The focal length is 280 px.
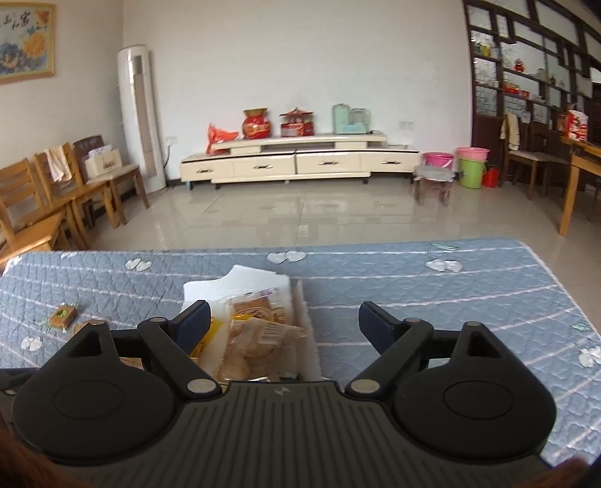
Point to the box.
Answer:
[259, 280]

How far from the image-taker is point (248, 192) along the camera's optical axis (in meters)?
2.48

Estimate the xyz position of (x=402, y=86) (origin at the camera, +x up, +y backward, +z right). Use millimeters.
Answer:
(1424, -2172, 1066)

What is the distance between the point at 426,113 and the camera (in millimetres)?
2259

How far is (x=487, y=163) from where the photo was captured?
2.23m

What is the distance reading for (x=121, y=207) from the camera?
1.90 metres

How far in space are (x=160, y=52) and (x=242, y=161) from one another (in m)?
1.52

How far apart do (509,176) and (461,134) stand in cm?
77.0

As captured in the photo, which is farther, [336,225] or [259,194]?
[259,194]

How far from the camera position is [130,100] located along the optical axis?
2.13 meters

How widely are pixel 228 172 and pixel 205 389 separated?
2.55 meters

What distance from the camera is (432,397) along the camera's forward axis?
0.05m

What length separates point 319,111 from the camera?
93.28 inches

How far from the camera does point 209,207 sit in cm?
220.9

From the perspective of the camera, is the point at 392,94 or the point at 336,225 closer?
the point at 336,225

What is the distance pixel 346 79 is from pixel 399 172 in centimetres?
102.8

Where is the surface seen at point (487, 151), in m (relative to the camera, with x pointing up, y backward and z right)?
(0.864, -2.151, 1.963)

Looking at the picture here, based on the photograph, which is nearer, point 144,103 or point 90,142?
point 90,142
